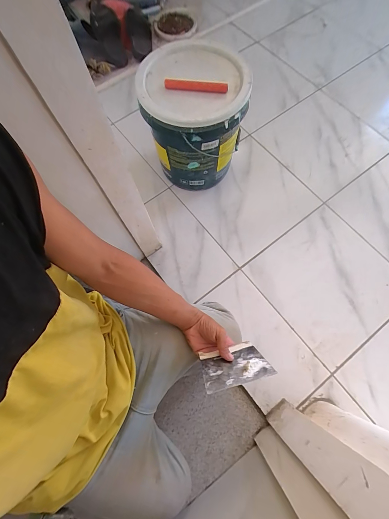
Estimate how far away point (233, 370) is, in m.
0.513
